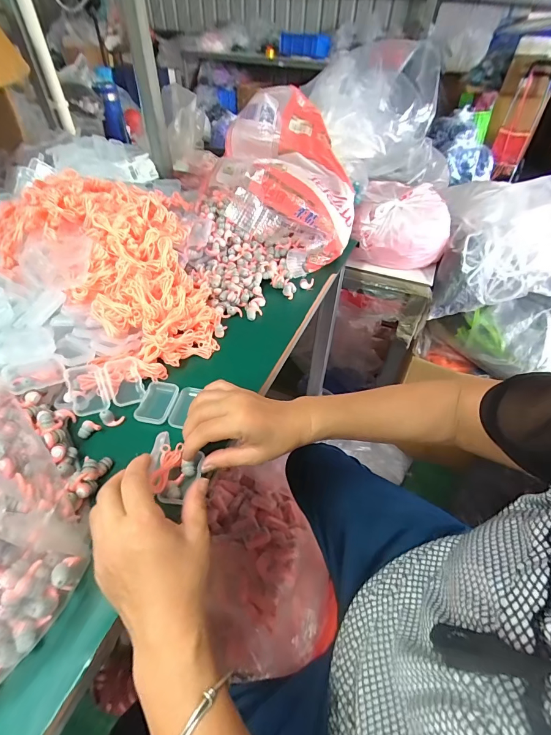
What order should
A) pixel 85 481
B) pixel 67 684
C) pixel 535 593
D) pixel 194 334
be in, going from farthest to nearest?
pixel 194 334 → pixel 85 481 → pixel 67 684 → pixel 535 593

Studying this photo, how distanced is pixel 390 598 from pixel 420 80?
3.791 ft

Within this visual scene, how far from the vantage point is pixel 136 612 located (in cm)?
23.2

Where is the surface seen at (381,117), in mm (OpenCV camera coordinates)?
(266, -629, 868)

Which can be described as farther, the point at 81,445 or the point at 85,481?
the point at 81,445

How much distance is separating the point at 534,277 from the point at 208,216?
0.668 metres

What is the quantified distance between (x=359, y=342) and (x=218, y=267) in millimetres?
884

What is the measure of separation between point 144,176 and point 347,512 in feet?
2.608

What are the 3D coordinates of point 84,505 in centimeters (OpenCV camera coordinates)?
(-17.6, 12.7, 31.8)

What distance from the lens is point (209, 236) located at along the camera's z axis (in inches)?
22.54

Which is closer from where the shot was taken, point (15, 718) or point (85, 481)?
point (15, 718)

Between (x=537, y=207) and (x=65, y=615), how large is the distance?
3.225 feet

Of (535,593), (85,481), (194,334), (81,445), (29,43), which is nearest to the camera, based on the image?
(535,593)

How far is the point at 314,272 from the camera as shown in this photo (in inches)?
24.11

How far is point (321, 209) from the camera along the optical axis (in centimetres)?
58.0

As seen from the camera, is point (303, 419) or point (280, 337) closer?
point (303, 419)

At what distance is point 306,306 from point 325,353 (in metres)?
0.440

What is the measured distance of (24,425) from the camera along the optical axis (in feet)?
1.118

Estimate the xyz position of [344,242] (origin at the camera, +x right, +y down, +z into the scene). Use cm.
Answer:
(12.4, -22.4, 61.8)

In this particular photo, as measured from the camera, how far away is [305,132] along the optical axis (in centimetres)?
64.3

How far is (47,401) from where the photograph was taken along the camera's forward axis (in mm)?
379

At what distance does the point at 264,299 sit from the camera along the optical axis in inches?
21.58

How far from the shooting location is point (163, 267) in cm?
51.8
